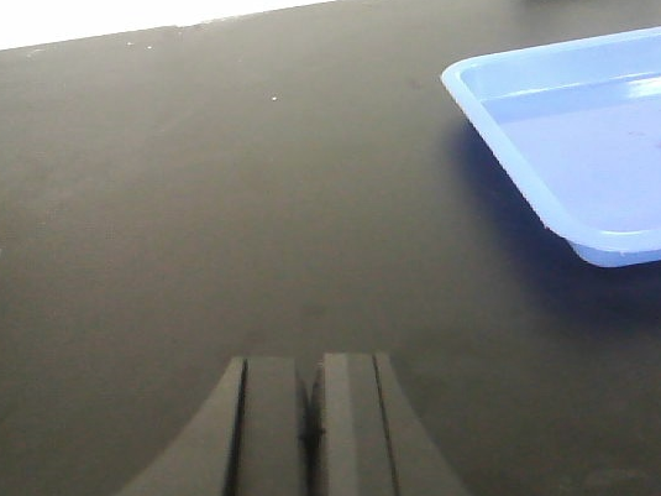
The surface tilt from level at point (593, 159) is 1 deg.
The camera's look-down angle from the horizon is 37 deg.
